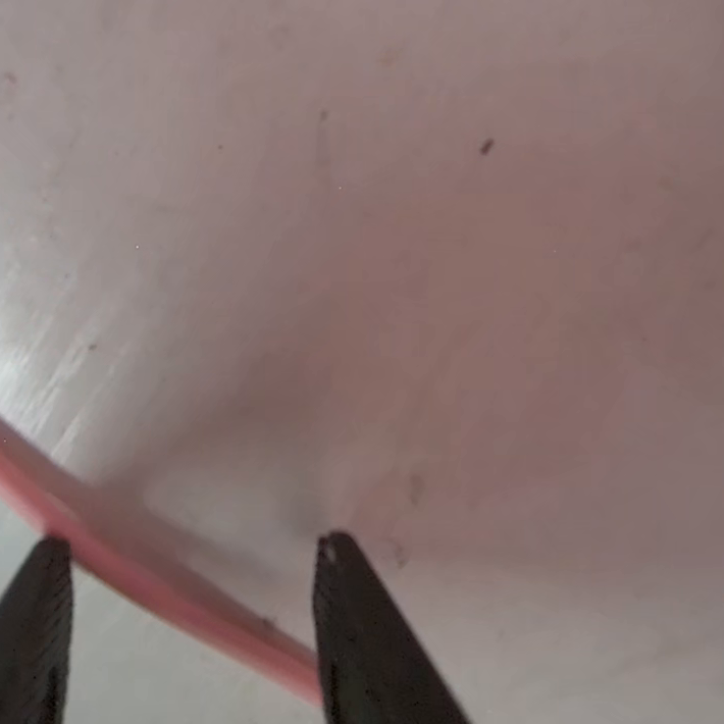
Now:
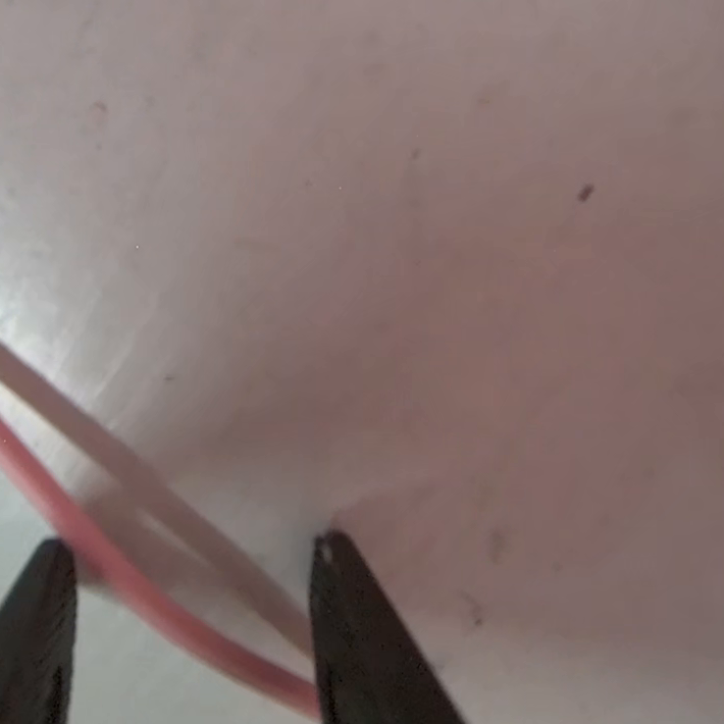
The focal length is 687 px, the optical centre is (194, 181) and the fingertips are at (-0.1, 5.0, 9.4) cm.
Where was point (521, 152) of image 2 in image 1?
[425, 109]
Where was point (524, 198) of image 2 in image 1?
[429, 154]
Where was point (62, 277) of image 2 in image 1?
out of view
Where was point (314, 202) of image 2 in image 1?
[228, 165]
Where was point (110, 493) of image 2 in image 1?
[43, 462]
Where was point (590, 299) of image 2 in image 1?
[495, 248]
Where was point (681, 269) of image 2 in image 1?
[577, 216]
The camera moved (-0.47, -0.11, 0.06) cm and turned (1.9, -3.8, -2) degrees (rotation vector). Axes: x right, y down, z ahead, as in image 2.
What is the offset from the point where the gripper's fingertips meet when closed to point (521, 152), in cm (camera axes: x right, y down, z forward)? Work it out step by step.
Match in image 1: (425, 109)
Lens distortion: small
With the camera's turn undone = (425, 109) rotated by (-1.9, 3.8, 2) degrees = (478, 140)
Parallax in x = 478 - 521 = -43 px
Pixels from centre = 478 - 194 = 284 px
Depth = (focal length * move right - pixels from centre * move ahead) / parallax = (687 * (-0.47) - 284 * 0.06) / (-43) = (-322.89 - 17.04) / (-43) = -339.93 / (-43) = 7.9 cm
Right of the camera = (x - centre x) * depth / focal length = (521 - 194) * 7.9 / 687 = 3.8 cm
Down from the camera = (y - centre y) * depth / focal length = (152 - 181) * 7.9 / 687 = -0.3 cm
Offset = (right, down, depth) - fingertips = (3.8, -0.3, 7.9) - (-0.1, 5.0, 9.4) = (3.9, -5.3, -1.5) cm
Would closing now pinch that exact spot? no
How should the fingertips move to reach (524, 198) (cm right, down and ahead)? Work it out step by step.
Match in image 1: (429, 154)
Lens distortion: small
With the camera's turn undone = (429, 154) rotated by (-1.9, 3.8, 2) degrees = (481, 186)
Parallax in x = 481 - 524 = -43 px
Pixels from centre = 481 - 194 = 287 px
Depth = (focal length * move right - pixels from centre * move ahead) / parallax = (687 * (-0.47) - 287 * 0.06) / (-43) = (-322.89 - 17.22) / (-43) = -340.11 / (-43) = 7.9 cm
Right of the camera = (x - centre x) * depth / focal length = (524 - 194) * 7.9 / 687 = 3.8 cm
Down from the camera = (y - centre y) * depth / focal length = (198 - 181) * 7.9 / 687 = 0.2 cm
Offset = (right, down, depth) - fingertips = (3.8, 0.2, 7.9) - (-0.1, 5.0, 9.4) = (3.9, -4.8, -1.5) cm
Would closing now pinch that exact spot? no
